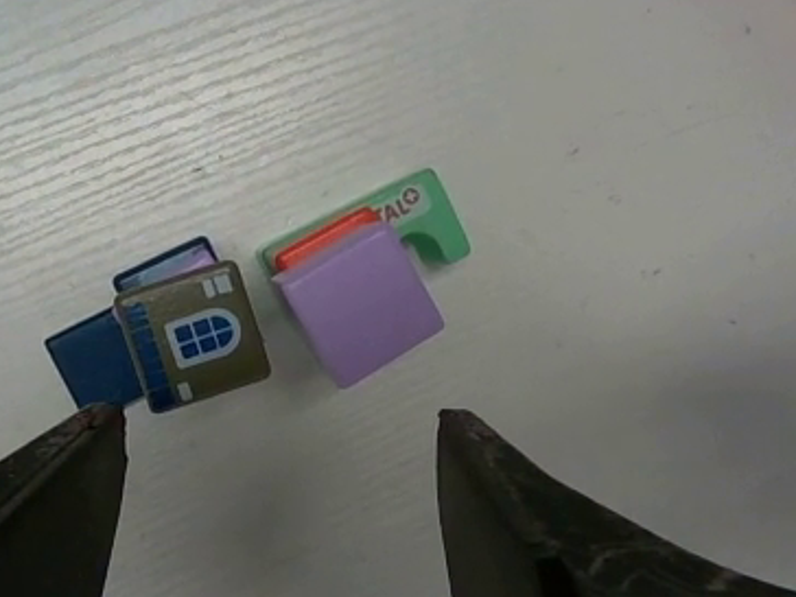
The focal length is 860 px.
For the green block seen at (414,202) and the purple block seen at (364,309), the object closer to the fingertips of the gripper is the purple block.
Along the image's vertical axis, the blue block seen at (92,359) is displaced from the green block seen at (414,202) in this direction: down.
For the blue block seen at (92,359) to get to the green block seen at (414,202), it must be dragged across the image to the right.
